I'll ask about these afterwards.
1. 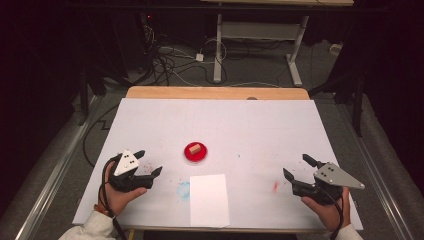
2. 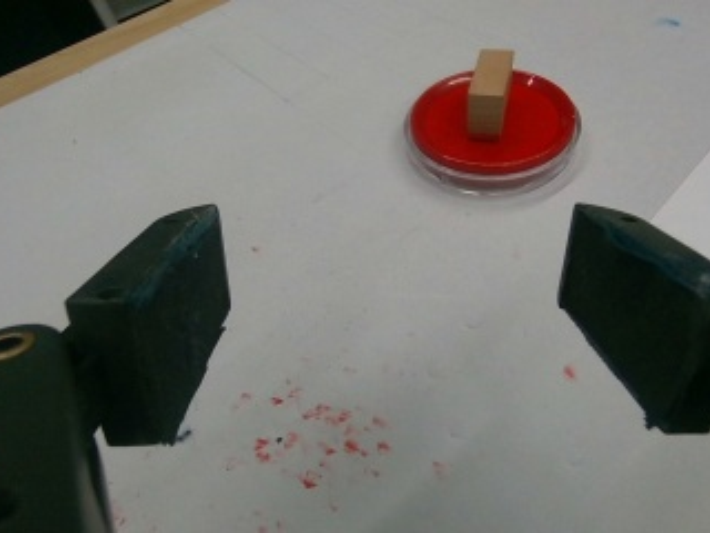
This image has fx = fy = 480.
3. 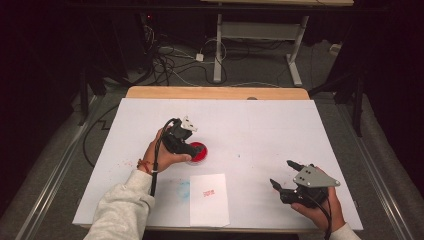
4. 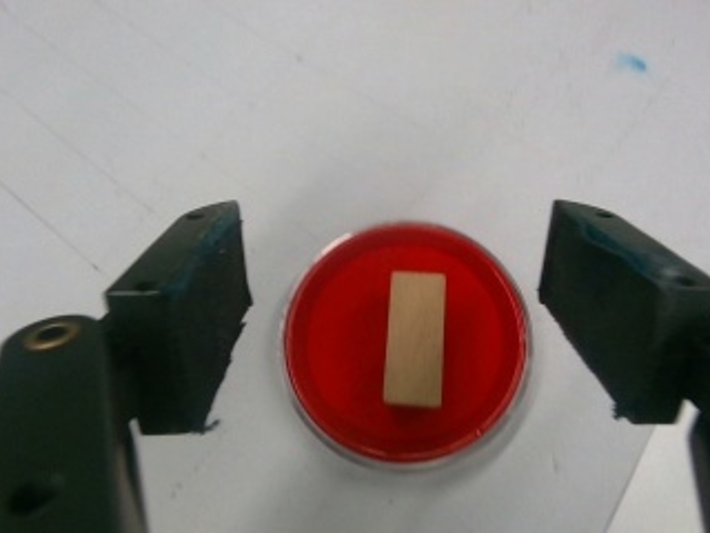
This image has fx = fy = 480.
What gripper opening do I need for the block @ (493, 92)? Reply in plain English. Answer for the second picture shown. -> Roughly 16 millimeters.
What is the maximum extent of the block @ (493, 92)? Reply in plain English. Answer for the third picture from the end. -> I'd guess 42 millimeters.
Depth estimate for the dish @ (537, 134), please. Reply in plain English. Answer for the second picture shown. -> 217 millimeters, roughly.
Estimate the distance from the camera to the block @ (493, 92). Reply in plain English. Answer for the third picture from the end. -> Depth: 200 millimeters.
